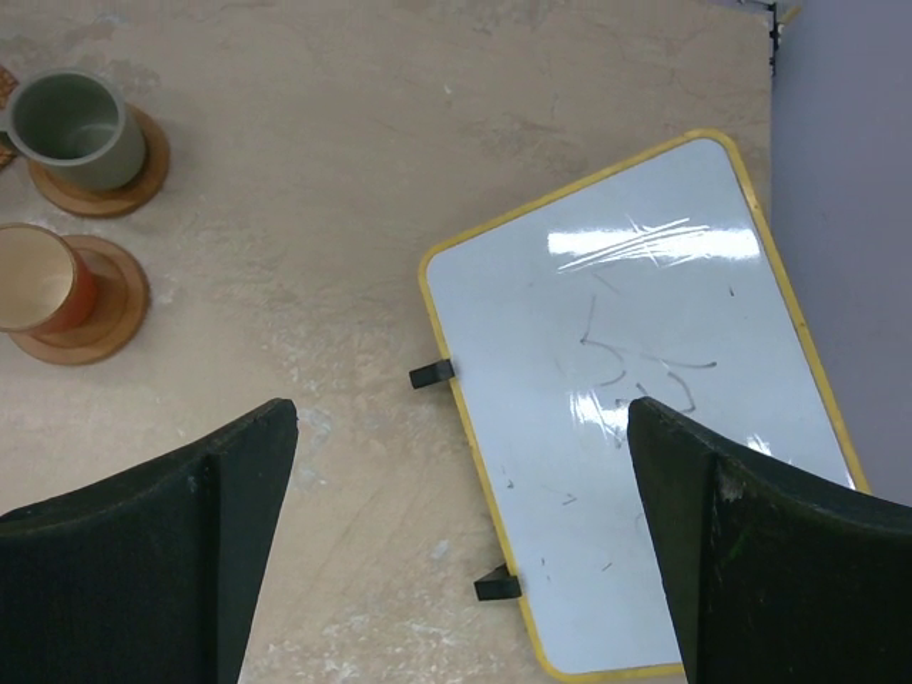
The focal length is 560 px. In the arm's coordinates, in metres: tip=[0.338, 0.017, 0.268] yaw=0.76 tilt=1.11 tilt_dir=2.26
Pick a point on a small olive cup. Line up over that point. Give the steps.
Small olive cup: at (73, 126)
Going straight down, the gripper lands at: (413, 447)
Error right in the picture ~ -0.237 m
Error up in the picture ~ 0.214 m
Picture right, in the arm's axes = (cos(yaw), sin(yaw)) = (cos(0.76), sin(0.76)) = (0.725, 0.689)
Picture up, in the arm's axes = (-sin(yaw), cos(yaw)) = (-0.689, 0.725)
Move = error right * picture right + error up * picture up = -0.237 * (0.725, 0.689) + 0.214 * (-0.689, 0.725) = (-0.319, -0.008) m
New position = tip + move = (0.338, 0.017) + (-0.319, -0.008) = (0.019, 0.009) m
Distance to move = sqrt((-0.319)**2 + (-0.008)**2) = 0.319 m
Lined up to begin with (within 0.02 m)? 0.319 >= 0.02, so no
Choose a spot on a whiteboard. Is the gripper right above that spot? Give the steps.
Whiteboard: at (570, 342)
Going straight down, the gripper lands at: (413, 447)
Error right in the picture ~ 0.093 m
Error up in the picture ~ 0.062 m
Picture right, in the arm's axes = (cos(yaw), sin(yaw)) = (cos(0.76), sin(0.76)) = (0.725, 0.689)
Picture up, in the arm's axes = (-sin(yaw), cos(yaw)) = (-0.689, 0.725)
Move = error right * picture right + error up * picture up = 0.093 * (0.725, 0.689) + 0.062 * (-0.689, 0.725) = (0.025, 0.109) m
New position = tip + move = (0.338, 0.017) + (0.025, 0.109) = (0.363, 0.126) m
Distance to move = sqrt(0.025**2 + 0.109**2) = 0.112 m
Lined up (within 0.02 m)? 0.112 >= 0.02, so no
